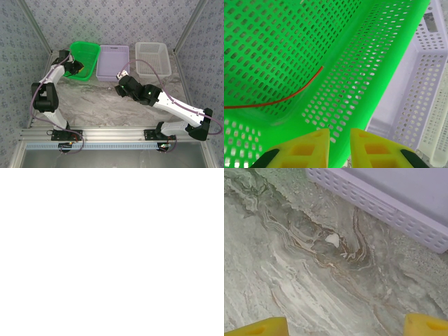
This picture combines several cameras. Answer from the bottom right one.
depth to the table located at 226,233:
38cm
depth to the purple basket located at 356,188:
33cm
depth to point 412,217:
31cm
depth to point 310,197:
41cm
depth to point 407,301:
36cm
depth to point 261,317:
35cm
